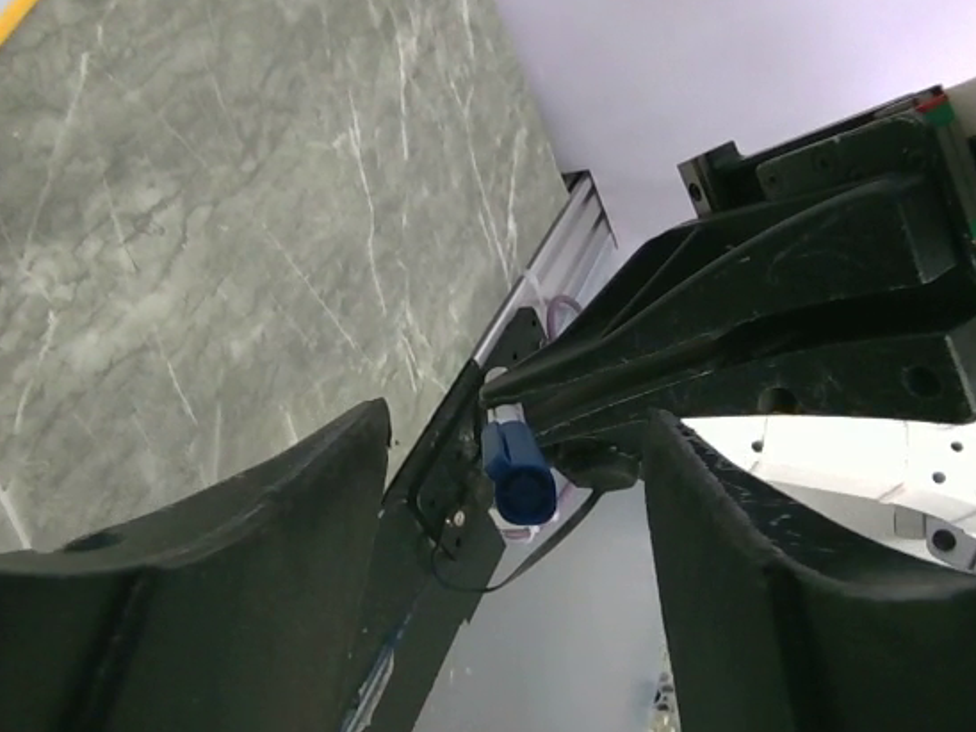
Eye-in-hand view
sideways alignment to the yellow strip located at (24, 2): left: 17 cm
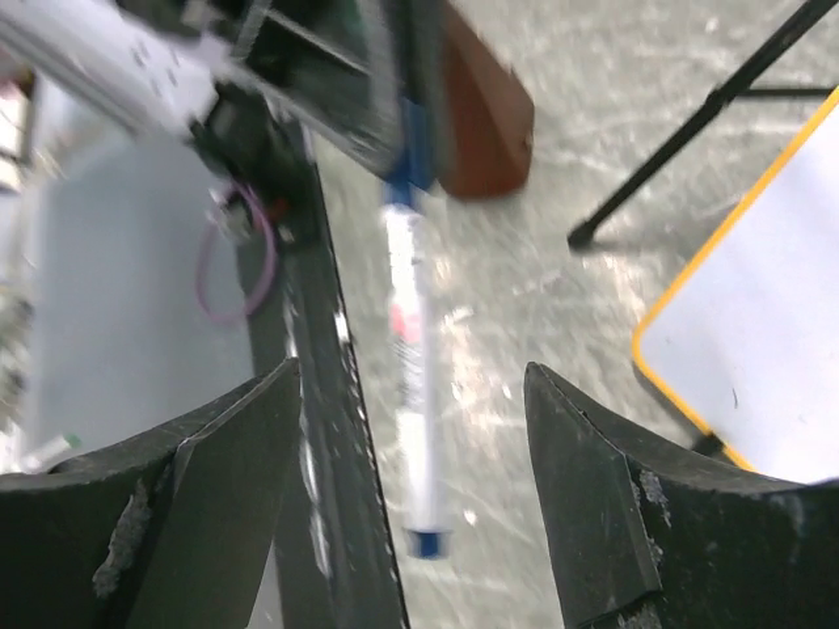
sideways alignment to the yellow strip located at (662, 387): right: 17 cm
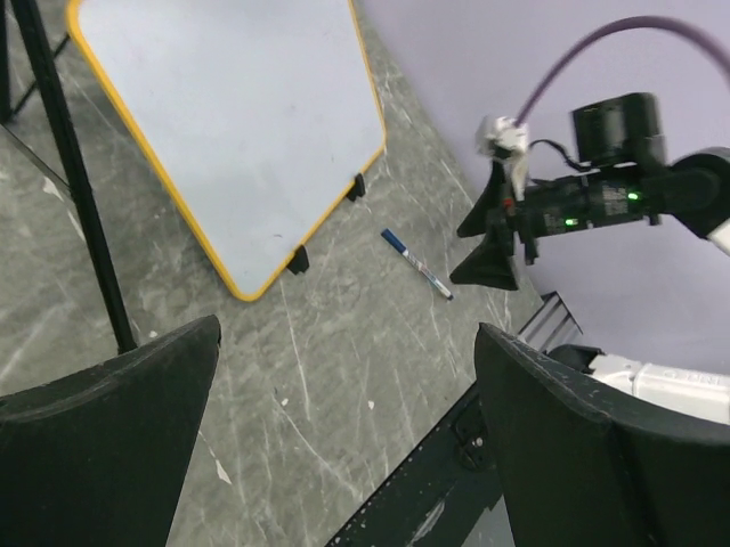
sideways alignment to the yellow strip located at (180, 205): left: 15 cm
